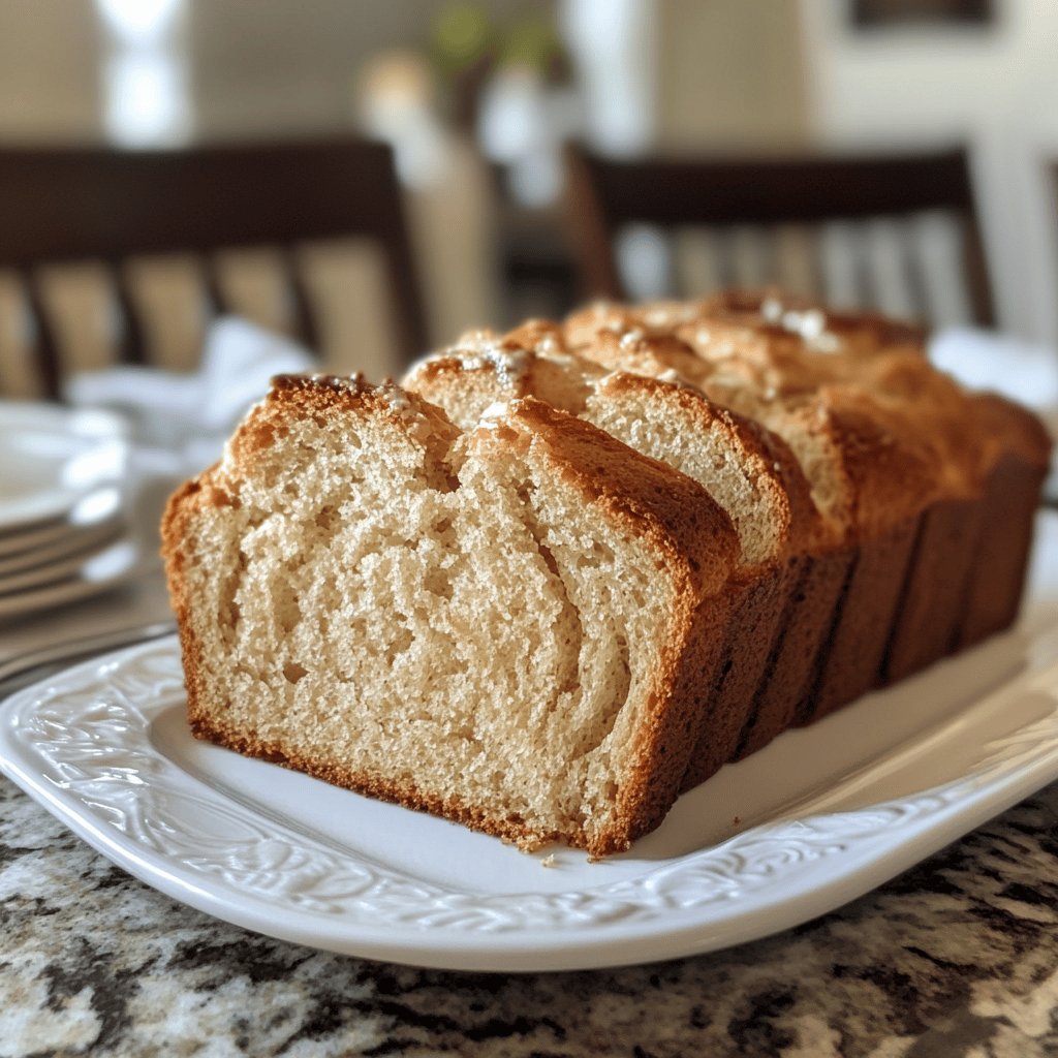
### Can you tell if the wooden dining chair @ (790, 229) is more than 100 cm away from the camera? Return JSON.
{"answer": true}

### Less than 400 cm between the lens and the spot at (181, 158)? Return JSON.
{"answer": true}

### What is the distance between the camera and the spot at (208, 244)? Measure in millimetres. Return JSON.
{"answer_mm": 1715}

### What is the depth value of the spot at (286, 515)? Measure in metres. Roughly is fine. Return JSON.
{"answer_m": 1.03}

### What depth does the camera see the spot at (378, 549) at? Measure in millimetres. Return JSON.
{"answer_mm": 1019}

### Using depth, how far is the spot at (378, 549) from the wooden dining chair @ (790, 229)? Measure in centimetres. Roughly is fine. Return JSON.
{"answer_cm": 106}

